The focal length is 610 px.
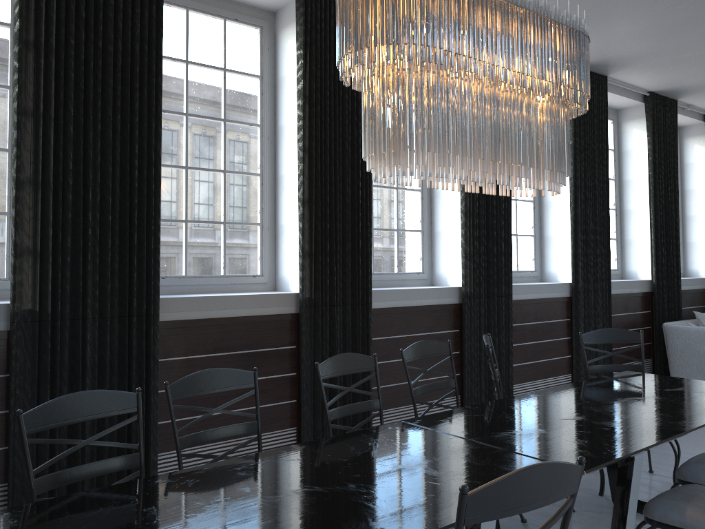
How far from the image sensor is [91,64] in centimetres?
317

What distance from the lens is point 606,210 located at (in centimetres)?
618

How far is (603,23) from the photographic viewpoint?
488 cm

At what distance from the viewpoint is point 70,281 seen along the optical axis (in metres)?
3.11

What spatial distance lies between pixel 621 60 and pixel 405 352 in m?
4.02

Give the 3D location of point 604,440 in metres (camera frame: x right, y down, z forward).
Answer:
(0.98, 0.78, 2.37)

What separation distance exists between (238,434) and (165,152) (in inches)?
79.1

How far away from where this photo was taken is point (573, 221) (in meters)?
5.82

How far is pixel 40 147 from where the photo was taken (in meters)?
3.02

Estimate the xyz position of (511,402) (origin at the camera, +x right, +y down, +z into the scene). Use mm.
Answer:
(795, 810, 3041)

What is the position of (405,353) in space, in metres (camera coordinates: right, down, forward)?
(0.30, 0.63, 3.38)

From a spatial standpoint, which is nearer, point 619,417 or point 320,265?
point 619,417

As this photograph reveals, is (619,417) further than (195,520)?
Yes

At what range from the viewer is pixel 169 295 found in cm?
368

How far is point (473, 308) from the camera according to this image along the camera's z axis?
4925 millimetres

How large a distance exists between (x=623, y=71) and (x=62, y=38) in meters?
5.17

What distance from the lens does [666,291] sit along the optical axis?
268 inches

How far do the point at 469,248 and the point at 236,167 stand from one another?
197cm

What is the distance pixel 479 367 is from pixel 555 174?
110 inches

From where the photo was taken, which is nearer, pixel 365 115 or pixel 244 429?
pixel 365 115

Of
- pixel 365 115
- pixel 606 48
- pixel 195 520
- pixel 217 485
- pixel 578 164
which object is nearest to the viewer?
pixel 195 520

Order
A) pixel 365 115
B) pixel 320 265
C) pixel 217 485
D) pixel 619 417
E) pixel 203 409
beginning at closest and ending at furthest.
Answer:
pixel 217 485, pixel 365 115, pixel 203 409, pixel 619 417, pixel 320 265

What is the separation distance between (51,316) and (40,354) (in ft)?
0.62
